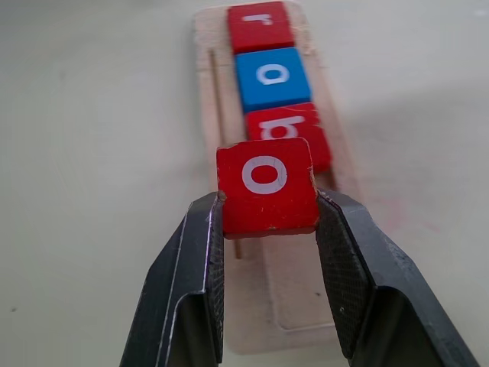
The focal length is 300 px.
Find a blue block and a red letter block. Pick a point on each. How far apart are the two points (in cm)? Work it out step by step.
Blue block: pixel (272, 79), depth ≈ 14.1 cm
Red letter block: pixel (267, 186), depth ≈ 9.6 cm
Offset in the image plane ≈ 5.0 cm
Depth offset = 14.1 - 9.6 = 4.5 cm
Straight-line distance = √(offset in the image plane² + depth offset²) = √(5.0² + 4.5²) = 6.7 cm
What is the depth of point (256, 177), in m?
0.097
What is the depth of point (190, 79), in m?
0.154
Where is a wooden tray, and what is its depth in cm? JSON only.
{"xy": [276, 301], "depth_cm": 10.7}
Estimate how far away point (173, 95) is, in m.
0.151
